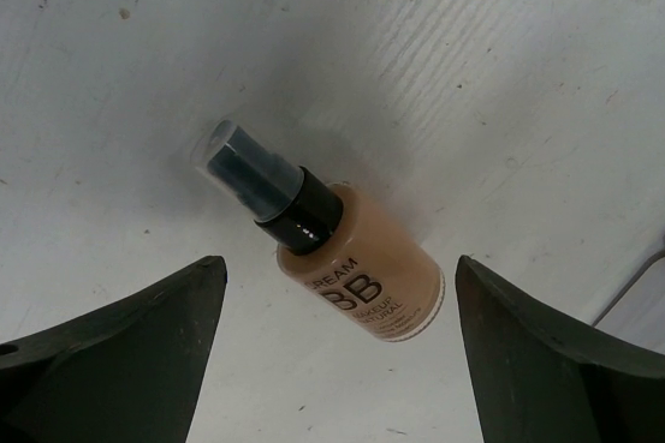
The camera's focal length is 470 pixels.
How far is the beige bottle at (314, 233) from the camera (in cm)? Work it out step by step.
Real span ≈ 3.4 cm
Edge pixels: (286, 274), (348, 187)
Span in the image = sqrt((348 - 286)^2 + (274 - 187)^2) = 107 px
Depth = focal length * real span / span in the image = 470 * 3.4 / 107 = 14.9 cm
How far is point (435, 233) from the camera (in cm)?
18.9
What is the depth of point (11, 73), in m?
0.124
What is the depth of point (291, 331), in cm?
20.9
